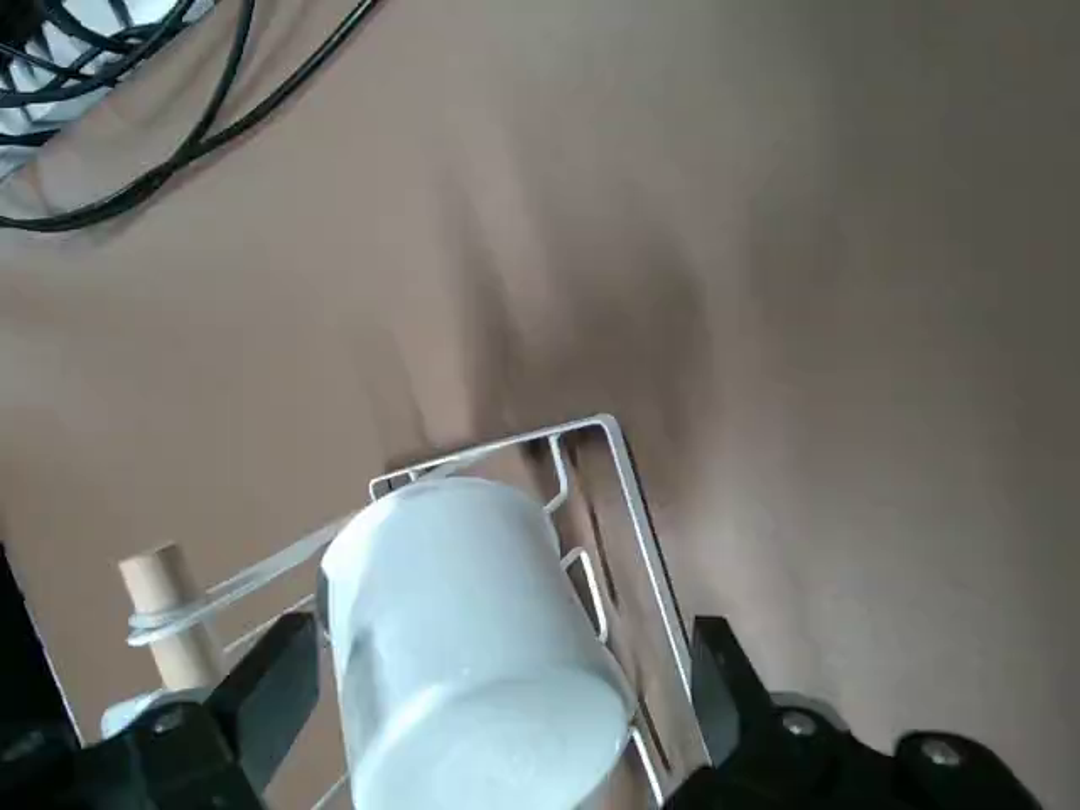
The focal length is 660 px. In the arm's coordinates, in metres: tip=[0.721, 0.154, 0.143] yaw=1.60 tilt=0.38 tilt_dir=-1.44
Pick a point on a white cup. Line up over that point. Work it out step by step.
White cup: pixel (485, 699)
Spot straight below the gripper: (508, 626)
Error right in the picture ≈ 0.006 m (measured parallel to the ground, though from here the point appears left of the landing spot)
Error up in the picture ≈ -0.003 m
Picture right, in the arm's axes = (cos(yaw), sin(yaw)) = (cos(1.60), sin(1.60)) = (-0.029, 1.000)
Picture up, in the arm's axes = (-sin(yaw), cos(yaw)) = (-1.000, -0.029)
Move = error right · picture right + error up · picture up = 0.006 · (-0.029, 1.000) + (-0.003) · (-1.000, -0.029) = (0.003, 0.006) m
New position = tip + move = (0.721, 0.154) + (0.003, 0.006) = (0.724, 0.160) m
Length of the move = √(0.003² + 0.006²) = 0.007 m
Lined up before the move (within 0.02 m)? 0.007 < 0.02, so yes
